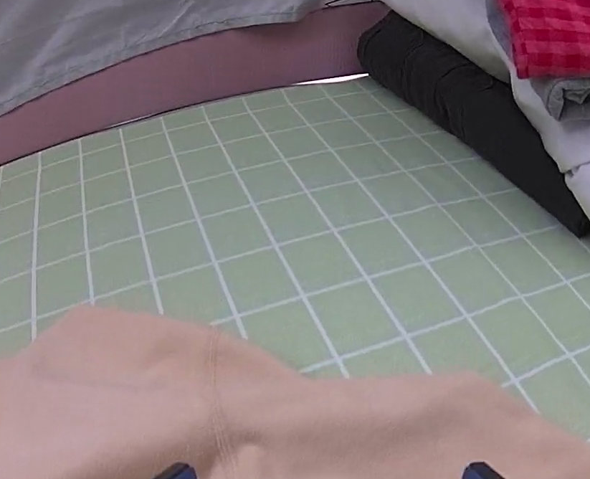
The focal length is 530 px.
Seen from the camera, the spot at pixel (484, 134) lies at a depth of 0.381 m.
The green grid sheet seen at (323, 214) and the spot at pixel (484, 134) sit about 0.143 m from each other.
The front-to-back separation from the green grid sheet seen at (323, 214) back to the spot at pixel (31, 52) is 0.073 m.
